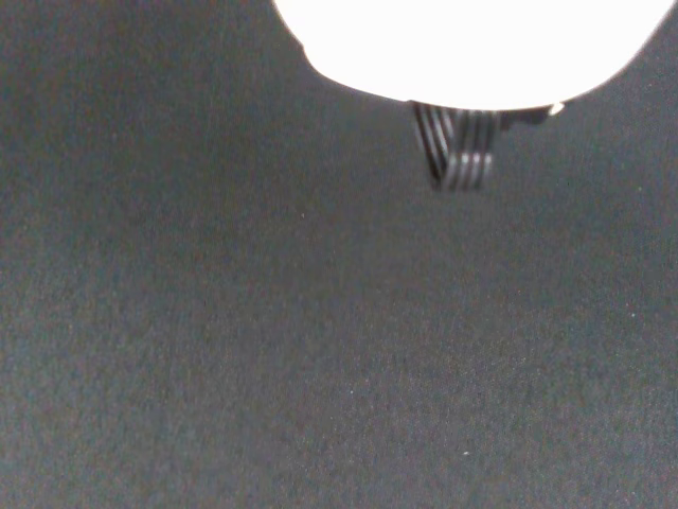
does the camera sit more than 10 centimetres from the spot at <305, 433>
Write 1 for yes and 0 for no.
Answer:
1
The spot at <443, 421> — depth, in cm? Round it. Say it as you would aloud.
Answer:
twenty-three centimetres
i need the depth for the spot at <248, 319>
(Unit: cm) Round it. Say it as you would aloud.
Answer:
twenty-three centimetres
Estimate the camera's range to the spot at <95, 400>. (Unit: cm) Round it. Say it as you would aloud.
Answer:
twenty-three centimetres
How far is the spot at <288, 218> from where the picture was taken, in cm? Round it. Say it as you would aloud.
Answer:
twenty-three centimetres
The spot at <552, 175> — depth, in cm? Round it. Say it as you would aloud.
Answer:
twenty-two centimetres
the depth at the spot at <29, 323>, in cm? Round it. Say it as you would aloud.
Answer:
twenty-three centimetres
